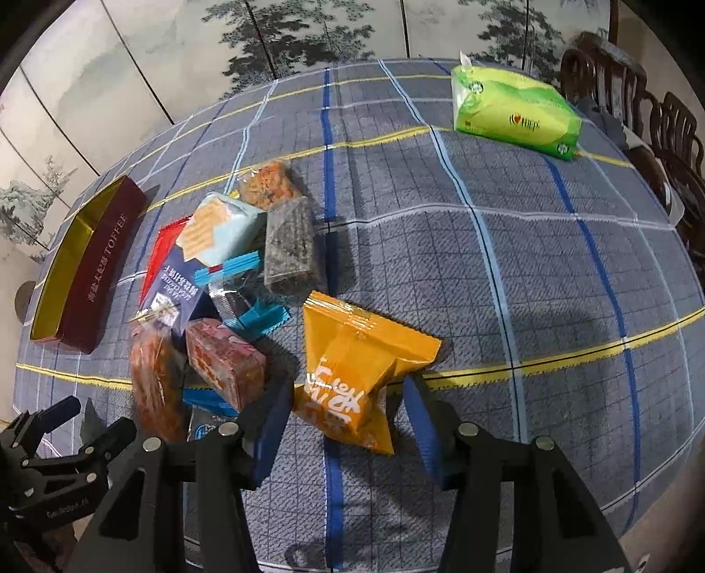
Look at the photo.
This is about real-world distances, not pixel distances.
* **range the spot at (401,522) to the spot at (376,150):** 273 millimetres
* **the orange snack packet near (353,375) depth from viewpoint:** 115 millimetres
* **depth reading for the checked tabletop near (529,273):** 144 millimetres
